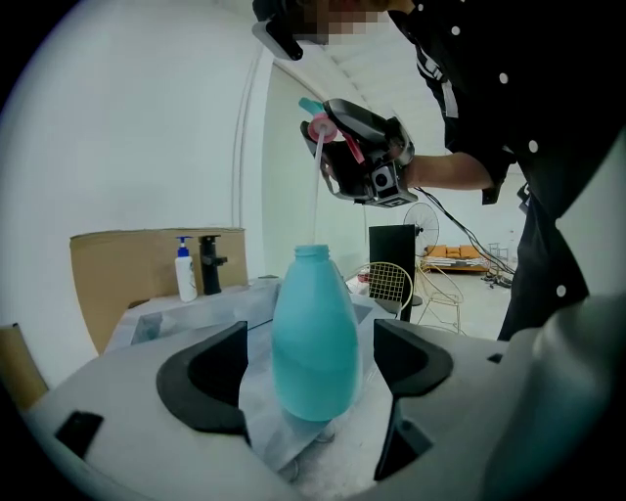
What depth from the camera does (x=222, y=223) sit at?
54.5 centimetres

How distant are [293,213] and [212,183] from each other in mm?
638

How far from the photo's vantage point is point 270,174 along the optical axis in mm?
915

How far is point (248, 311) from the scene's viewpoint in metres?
0.44

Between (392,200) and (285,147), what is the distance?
1.13 meters

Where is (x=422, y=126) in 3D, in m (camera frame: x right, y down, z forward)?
(2.057, -2.319, 1.996)

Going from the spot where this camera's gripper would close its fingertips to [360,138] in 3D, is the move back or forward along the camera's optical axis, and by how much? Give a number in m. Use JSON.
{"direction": "forward", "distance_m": 0.038}

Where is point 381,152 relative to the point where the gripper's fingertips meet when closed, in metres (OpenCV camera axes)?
(0.083, -0.183, 0.061)

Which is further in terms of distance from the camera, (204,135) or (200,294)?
(204,135)

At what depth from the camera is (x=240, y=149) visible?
1.857 feet

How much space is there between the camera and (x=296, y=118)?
1.10 meters

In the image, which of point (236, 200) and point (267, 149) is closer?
point (236, 200)

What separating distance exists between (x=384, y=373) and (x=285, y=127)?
142.4 centimetres

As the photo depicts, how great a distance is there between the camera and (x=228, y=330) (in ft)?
0.20

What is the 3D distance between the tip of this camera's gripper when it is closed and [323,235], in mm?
1208

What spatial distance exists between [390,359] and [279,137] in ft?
4.28

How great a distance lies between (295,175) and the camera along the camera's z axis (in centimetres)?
110.2

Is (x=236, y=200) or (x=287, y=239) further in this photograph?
(x=287, y=239)

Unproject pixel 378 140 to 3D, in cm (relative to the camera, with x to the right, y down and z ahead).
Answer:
(7.8, -13.3, 15.3)

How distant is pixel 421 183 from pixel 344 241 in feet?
4.44

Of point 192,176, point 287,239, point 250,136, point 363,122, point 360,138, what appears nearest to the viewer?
point 363,122

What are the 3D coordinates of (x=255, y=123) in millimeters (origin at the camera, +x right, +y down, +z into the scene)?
(-398, -829, 784)

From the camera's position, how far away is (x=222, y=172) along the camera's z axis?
0.53 meters

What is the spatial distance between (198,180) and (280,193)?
58.0cm

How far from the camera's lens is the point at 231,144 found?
0.54m

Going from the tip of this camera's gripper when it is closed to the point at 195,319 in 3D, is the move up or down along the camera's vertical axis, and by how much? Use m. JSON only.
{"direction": "down", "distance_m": 0.143}

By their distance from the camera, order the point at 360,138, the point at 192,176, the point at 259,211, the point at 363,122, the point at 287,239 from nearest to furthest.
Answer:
1. the point at 363,122
2. the point at 360,138
3. the point at 192,176
4. the point at 259,211
5. the point at 287,239
